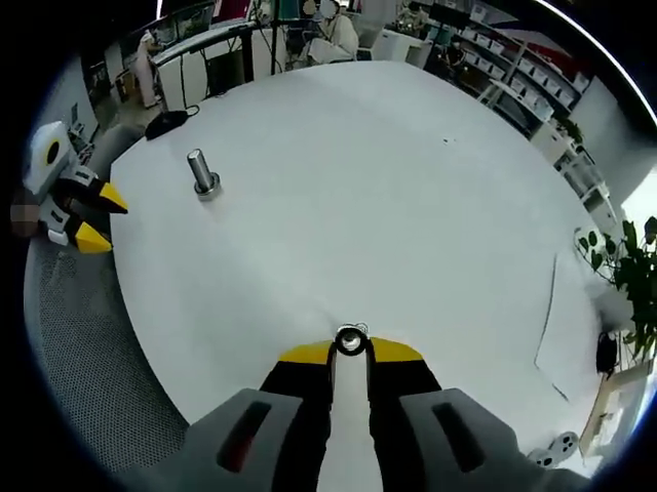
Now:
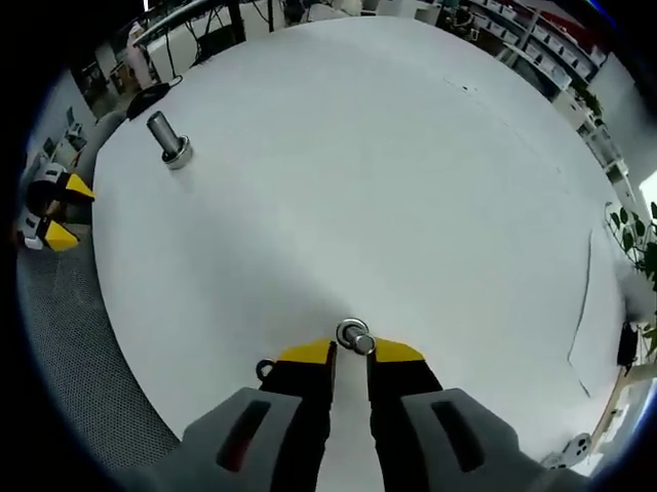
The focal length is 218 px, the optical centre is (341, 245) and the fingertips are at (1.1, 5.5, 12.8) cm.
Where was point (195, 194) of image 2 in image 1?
[223, 224]
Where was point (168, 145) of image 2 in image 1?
[203, 180]
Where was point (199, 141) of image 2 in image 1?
[225, 179]
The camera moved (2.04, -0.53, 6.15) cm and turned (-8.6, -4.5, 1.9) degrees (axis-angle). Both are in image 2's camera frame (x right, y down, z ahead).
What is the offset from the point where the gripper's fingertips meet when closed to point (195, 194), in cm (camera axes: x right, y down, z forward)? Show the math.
Same point in image 1: (223, 224)
Lens distortion: too large to triangulate
Depth ≈ 16.4 cm
Right of the camera ≈ -13.5 cm
Down from the camera ≈ -4.7 cm
From the fingertips = (right, down, depth) - fingertips = (-13.5, -4.7, 16.4) - (1.1, 5.5, 12.8) = (-14.6, -10.2, 3.6) cm
Would the fingertips close on that exact spot? no
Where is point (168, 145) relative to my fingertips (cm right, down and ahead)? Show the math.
Same point in image 1: (203, 180)
Lens distortion: too large to triangulate
Depth ≈ 14.8 cm
Right of the camera ≈ -17.3 cm
Down from the camera ≈ -10.0 cm
From the fingertips = (right, down, depth) - fingertips = (-17.3, -10.0, 14.8) - (1.1, 5.5, 12.8) = (-18.4, -15.5, 2.0) cm
Would the fingertips close on that exact spot? no
